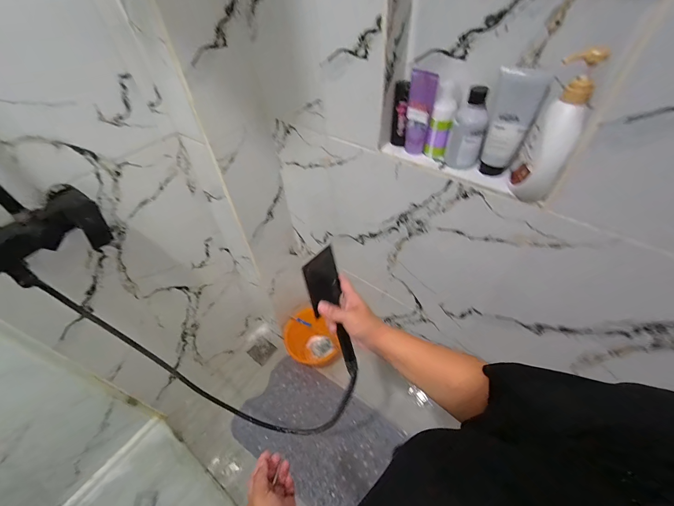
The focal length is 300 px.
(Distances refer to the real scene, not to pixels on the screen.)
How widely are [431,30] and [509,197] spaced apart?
344 millimetres

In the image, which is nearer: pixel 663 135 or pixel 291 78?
pixel 663 135

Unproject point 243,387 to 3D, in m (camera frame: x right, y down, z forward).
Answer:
(-0.431, 0.620, 1.393)

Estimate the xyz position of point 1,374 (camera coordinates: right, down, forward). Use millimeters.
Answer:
(-840, 303, 753)

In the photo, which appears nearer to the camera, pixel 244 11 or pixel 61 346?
pixel 244 11

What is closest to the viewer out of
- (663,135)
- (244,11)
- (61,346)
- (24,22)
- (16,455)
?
(663,135)

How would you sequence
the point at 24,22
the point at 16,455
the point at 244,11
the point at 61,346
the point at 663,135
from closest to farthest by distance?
the point at 663,135 < the point at 24,22 < the point at 244,11 < the point at 61,346 < the point at 16,455

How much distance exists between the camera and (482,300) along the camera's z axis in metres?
0.763

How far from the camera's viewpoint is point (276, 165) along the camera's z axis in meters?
0.941

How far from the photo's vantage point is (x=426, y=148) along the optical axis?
0.637 metres

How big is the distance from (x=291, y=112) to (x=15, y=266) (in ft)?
2.165

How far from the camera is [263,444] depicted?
3.903ft

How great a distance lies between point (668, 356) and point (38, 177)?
4.124ft

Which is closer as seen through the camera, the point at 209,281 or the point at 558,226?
the point at 558,226

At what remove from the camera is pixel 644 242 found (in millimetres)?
470

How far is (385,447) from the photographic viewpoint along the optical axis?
113.7 cm

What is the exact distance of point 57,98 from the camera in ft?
1.945

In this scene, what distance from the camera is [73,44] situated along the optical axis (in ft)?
1.907

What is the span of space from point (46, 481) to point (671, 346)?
1.690 m

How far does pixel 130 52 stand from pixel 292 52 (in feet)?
1.141

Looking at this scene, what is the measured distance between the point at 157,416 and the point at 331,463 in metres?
0.701

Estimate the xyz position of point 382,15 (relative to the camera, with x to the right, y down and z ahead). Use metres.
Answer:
(0.076, -0.393, 0.499)

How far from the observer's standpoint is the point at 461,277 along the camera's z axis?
757 mm
